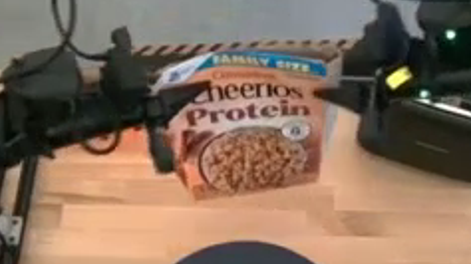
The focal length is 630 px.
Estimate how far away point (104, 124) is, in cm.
72.3
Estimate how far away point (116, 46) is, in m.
0.690
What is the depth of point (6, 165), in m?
0.713
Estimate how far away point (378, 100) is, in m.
0.708
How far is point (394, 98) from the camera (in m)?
0.714
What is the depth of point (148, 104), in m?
0.734
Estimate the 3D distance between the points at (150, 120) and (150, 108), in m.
0.016
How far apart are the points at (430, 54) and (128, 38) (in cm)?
34.8
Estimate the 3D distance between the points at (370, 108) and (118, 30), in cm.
31.3
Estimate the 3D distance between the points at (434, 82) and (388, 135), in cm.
7.4
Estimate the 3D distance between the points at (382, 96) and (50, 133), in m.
0.374
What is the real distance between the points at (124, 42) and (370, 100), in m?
0.296
